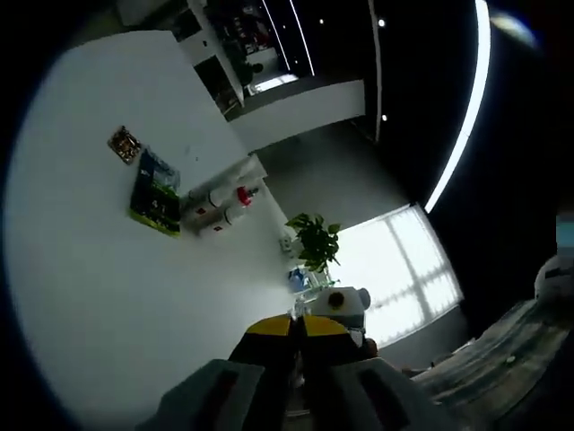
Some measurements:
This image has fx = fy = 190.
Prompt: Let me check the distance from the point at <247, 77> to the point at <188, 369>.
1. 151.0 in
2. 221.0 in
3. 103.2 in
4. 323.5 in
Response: 1

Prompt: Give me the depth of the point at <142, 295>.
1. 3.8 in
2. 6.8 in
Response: 2

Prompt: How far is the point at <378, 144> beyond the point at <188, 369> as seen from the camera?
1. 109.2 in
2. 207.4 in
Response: 1

